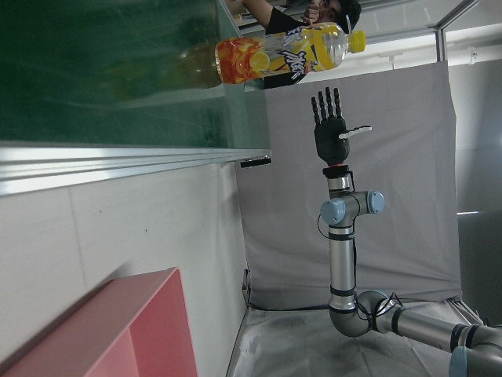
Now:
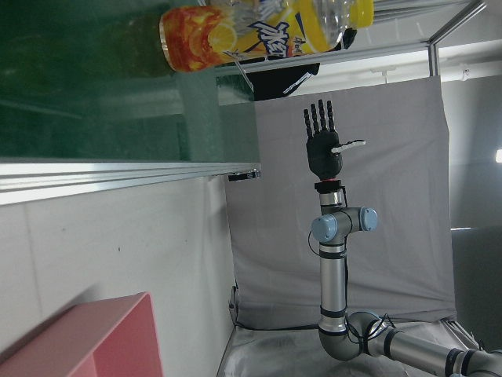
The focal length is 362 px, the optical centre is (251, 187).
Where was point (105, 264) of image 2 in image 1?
[135, 243]
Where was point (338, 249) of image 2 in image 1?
[346, 231]
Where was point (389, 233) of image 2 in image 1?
[396, 216]
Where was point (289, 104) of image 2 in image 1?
[297, 92]
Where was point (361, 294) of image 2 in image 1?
[369, 275]
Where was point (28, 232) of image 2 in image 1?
[73, 213]
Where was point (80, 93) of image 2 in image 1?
[142, 90]
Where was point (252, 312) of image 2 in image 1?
[263, 294]
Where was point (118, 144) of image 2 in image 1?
[167, 132]
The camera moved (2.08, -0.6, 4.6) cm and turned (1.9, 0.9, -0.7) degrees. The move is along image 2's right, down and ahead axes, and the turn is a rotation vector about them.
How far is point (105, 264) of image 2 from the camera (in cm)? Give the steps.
In image 1: (135, 243)
Lens distortion: small
With the camera's turn undone = (135, 243) rotated by (-1.9, -0.9, 0.7) degrees = (127, 254)
Shift in x = 127 − 105 = 22 px
Pixels from centre = 127 − 251 = -124 px
Depth = (focal length × move right − pixels from centre × move ahead) ÷ shift = (362 × 2.08 − (-124) × 4.6) ÷ 22 = (752.96 − (-570.4)) ÷ 22 = 1323.36 ÷ 22 = 60.2 cm
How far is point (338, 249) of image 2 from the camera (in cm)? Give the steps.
In image 1: (346, 231)
Lens distortion: small
With the camera's turn undone = (346, 231) rotated by (-1.9, -0.9, 0.7) degrees = (340, 244)
Shift in y = 244 − 249 = -5 px, too small to triangulate
Depth ≈ 106.8 cm
